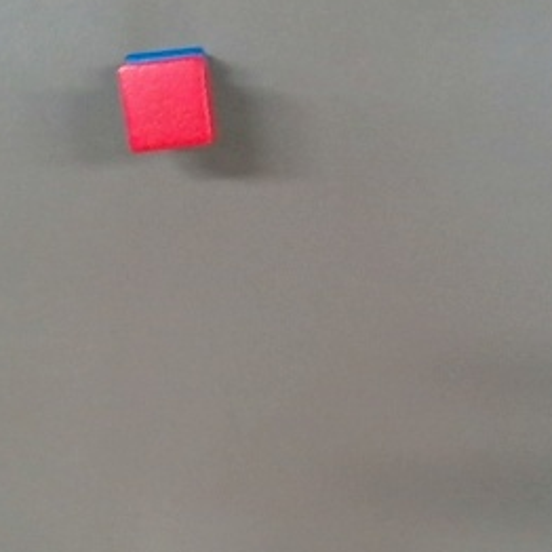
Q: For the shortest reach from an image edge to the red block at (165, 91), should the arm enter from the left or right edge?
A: Left
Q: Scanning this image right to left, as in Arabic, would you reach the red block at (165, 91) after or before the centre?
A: After
